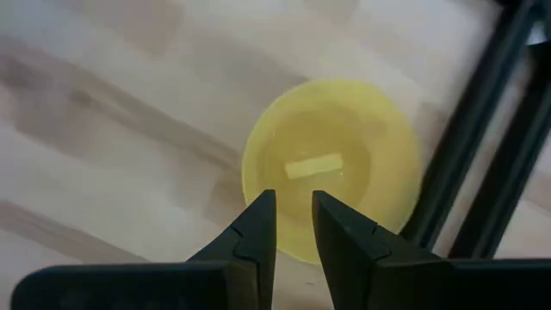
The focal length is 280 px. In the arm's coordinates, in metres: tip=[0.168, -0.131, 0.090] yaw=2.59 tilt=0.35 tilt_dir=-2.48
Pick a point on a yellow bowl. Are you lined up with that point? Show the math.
Yellow bowl: pixel (392, 159)
Where the gripper would land: (272, 176)
Offset right in the picture ≈ 0.095 m
Offset up in the picture ≈ 0.012 m
Picture right, in the arm's axes = (cos(yaw), sin(yaw)) = (cos(2.59), sin(2.59)) = (-0.852, 0.524)
Picture up, in the arm's axes = (-sin(yaw), cos(yaw)) = (-0.524, -0.852)
Move = offset right × picture right + offset up × picture up = 0.095 × (-0.852, 0.524) + 0.012 × (-0.524, -0.852) = (-0.087, 0.040) m
Goal = tip + move = (0.168, -0.131) + (-0.087, 0.040) = (0.081, -0.091) m
Distance to move = √((-0.087)² + 0.040²) = 0.096 m
Lined up (within 0.02 m)? 0.096 ≥ 0.02, so no
